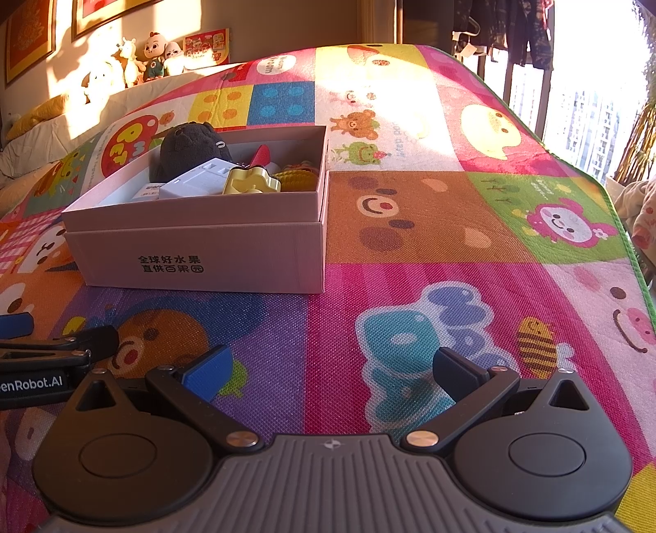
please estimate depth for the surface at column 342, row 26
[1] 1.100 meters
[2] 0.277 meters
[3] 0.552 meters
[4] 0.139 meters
[1]
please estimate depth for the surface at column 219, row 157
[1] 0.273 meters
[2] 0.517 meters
[1]
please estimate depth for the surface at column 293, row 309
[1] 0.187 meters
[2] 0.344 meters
[1]
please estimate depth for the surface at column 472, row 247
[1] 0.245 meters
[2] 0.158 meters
[1]
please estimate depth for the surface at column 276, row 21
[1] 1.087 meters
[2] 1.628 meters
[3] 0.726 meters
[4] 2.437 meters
[1]
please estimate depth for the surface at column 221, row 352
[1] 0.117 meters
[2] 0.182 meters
[1]
